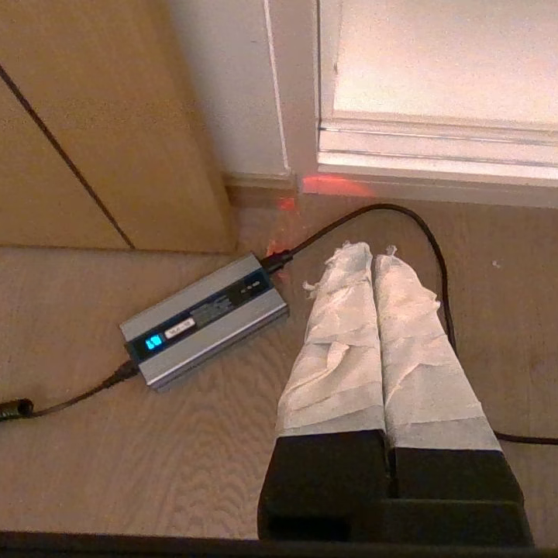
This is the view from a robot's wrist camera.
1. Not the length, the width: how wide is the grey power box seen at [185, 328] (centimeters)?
10 centimeters.
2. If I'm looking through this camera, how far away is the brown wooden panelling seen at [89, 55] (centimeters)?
44 centimeters.
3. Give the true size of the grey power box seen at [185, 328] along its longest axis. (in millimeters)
214 millimeters.
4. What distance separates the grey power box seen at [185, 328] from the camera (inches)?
28 inches.
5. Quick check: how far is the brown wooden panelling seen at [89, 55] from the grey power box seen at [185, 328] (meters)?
0.37 meters.
